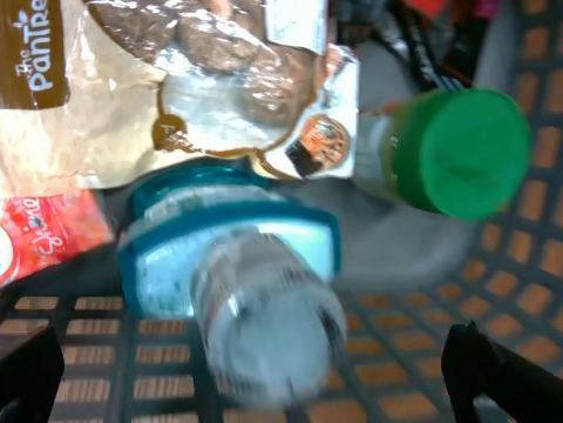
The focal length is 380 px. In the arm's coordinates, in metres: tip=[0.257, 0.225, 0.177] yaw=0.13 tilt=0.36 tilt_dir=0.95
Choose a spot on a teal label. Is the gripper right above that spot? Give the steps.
Teal label: pixel (157, 273)
Spot straight below the gripper: (249, 347)
Offset right in the image ≈ -0.022 m
Offset up in the image ≈ 0.012 m
Image right, in the arm's axes = (cos(yaw), sin(yaw)) = (cos(0.13), sin(0.13)) = (0.992, 0.130)
Image up, in the arm's axes = (-sin(yaw), cos(yaw)) = (-0.130, 0.992)
Move = offset right · image right + offset up · image up = -0.022 · (0.992, 0.130) + 0.012 · (-0.130, 0.992) = (-0.023, 0.009) m
Goal = tip + move = (0.257, 0.225) + (-0.023, 0.009) = (0.234, 0.234) m
Distance to move = √((-0.023)² + 0.009²) = 0.025 m
Lined up (within 0.02 m)? 0.025 ≥ 0.02, so no
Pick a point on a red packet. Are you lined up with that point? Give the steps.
Red packet: pixel (20, 236)
Spot straight below the gripper: (249, 347)
Offset right in the image ≈ -0.091 m
Offset up in the image ≈ 0.000 m
Image right, in the arm's axes = (cos(yaw), sin(yaw)) = (cos(0.13), sin(0.13)) = (0.992, 0.130)
Image up, in the arm's axes = (-sin(yaw), cos(yaw)) = (-0.130, 0.992)
Move = offset right · image right + offset up · image up = -0.091 · (0.992, 0.130) + 0.000 · (-0.130, 0.992) = (-0.090, -0.012) m
Goal = tip + move = (0.257, 0.225) + (-0.090, -0.012) = (0.167, 0.213) m
Distance to move = √((-0.090)² + (-0.012)²) = 0.091 m
Lined up (within 0.02 m)? 0.091 ≥ 0.02, so no
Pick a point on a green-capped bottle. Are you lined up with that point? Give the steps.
Green-capped bottle: pixel (461, 154)
Spot straight below the gripper: (249, 347)
Offset right in the image ≈ 0.124 m
Offset up in the image ≈ 0.044 m
Image right, in the arm's axes = (cos(yaw), sin(yaw)) = (cos(0.13), sin(0.13)) = (0.992, 0.130)
Image up, in the arm's axes = (-sin(yaw), cos(yaw)) = (-0.130, 0.992)
Move = offset right · image right + offset up · image up = 0.124 · (0.992, 0.130) + 0.044 · (-0.130, 0.992) = (0.117, 0.060) m
Goal = tip + move = (0.257, 0.225) + (0.117, 0.060) = (0.374, 0.285) m
Distance to move = √(0.117² + 0.060²) = 0.131 m
Lined up (within 0.02 m)? 0.131 ≥ 0.02, so no
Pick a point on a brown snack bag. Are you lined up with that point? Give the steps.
Brown snack bag: pixel (114, 82)
Spot straight below the gripper: (249, 347)
Offset right in the image ≈ -0.040 m
Offset up in the image ≈ 0.077 m
Image right, in the arm's axes = (cos(yaw), sin(yaw)) = (cos(0.13), sin(0.13)) = (0.992, 0.130)
Image up, in the arm's axes = (-sin(yaw), cos(yaw)) = (-0.130, 0.992)
Move = offset right · image right + offset up · image up = -0.040 · (0.992, 0.130) + 0.077 · (-0.130, 0.992) = (-0.050, 0.071) m
Goal = tip + move = (0.257, 0.225) + (-0.050, 0.071) = (0.207, 0.296) m
Distance to move = √((-0.050)² + 0.071²) = 0.087 m
Lined up (within 0.02 m)? 0.087 ≥ 0.02, so no
